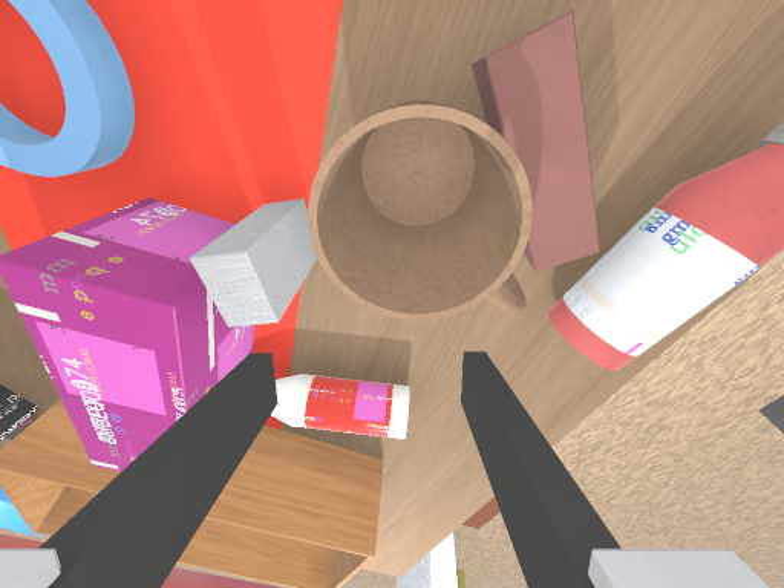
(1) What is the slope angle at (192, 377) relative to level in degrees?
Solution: 90°.
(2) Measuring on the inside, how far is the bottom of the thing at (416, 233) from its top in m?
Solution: 0.098 m.
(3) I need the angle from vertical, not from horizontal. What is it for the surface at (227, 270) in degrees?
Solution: 90°.
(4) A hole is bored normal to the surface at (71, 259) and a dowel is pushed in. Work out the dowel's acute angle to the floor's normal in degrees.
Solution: 90°.
